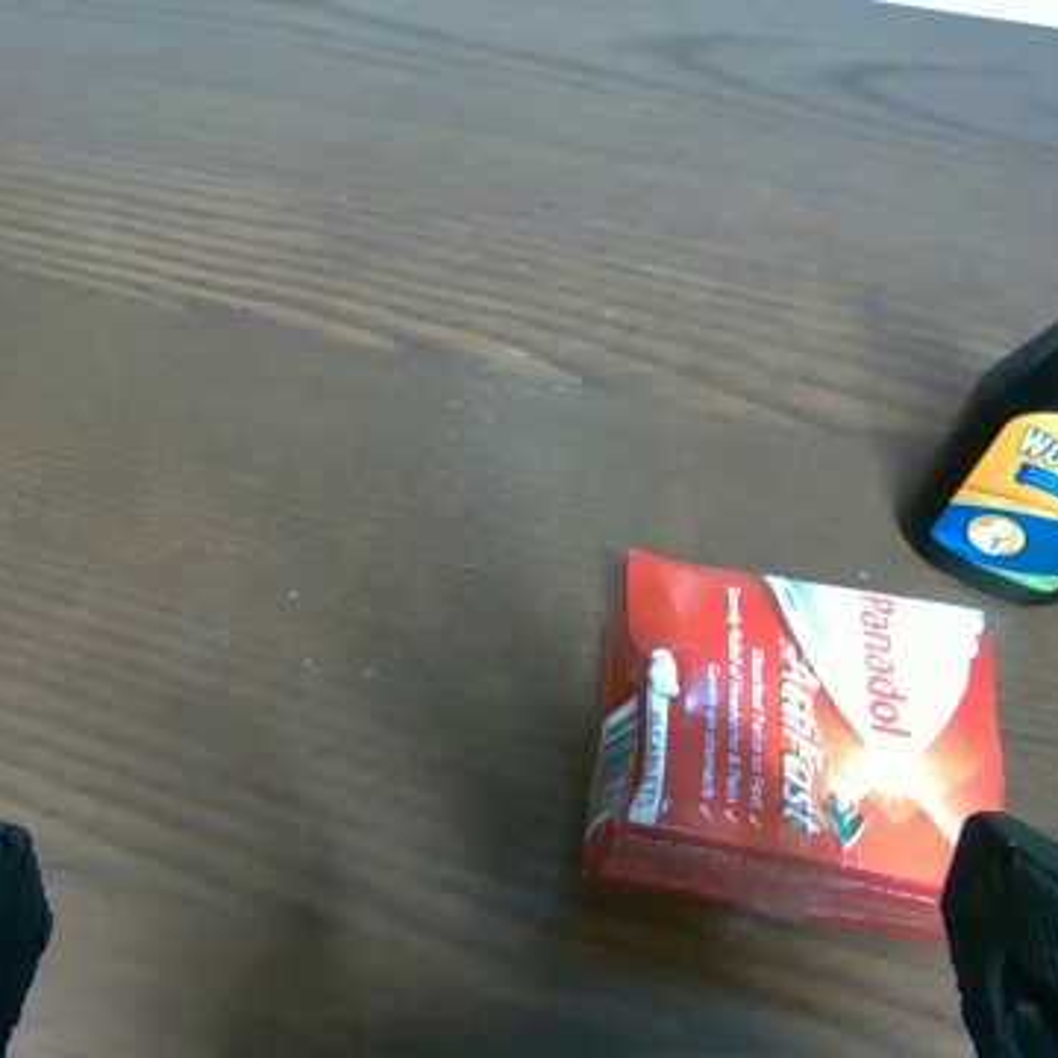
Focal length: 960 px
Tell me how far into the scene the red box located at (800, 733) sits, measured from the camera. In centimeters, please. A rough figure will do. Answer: Approximately 20 cm.
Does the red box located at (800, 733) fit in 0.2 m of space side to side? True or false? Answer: True.
